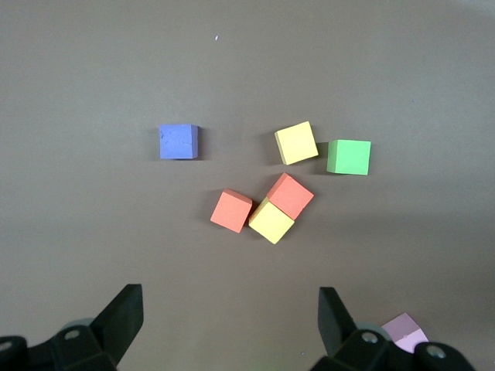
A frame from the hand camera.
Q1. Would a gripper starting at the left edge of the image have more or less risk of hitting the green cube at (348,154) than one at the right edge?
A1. less

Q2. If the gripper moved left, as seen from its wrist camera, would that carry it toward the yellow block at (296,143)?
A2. no

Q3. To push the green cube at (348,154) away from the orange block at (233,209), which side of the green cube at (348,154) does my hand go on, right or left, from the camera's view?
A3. left

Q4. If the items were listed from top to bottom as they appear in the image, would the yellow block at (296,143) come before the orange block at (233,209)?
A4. yes

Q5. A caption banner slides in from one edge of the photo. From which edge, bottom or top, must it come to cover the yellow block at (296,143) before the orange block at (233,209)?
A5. top

